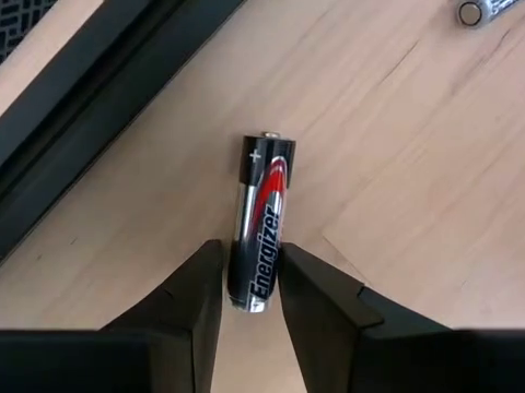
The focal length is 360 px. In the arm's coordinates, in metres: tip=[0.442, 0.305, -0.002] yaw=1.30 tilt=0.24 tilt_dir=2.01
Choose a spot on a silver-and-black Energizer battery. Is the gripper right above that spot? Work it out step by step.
Silver-and-black Energizer battery: pixel (268, 151)
Going straight down, the gripper lands at: (252, 261)
Error right in the image ≈ 0.001 m
Error up in the image ≈ 0.034 m
Image right, in the arm's axes = (cos(yaw), sin(yaw)) = (cos(1.30), sin(1.30)) = (0.267, 0.964)
Image up, in the arm's axes = (-sin(yaw), cos(yaw)) = (-0.964, 0.267)
Move = error right * image right + error up * image up = 0.001 * (0.267, 0.964) + 0.034 * (-0.964, 0.267) = (-0.033, 0.010) m
Target = tip + move = (0.442, 0.305) + (-0.033, 0.010) = (0.409, 0.315) m
Distance to move = sqrt((-0.033)^2 + 0.010^2) = 0.034 m
Lined up (within 0.02 m)? 0.034 >= 0.02, so no
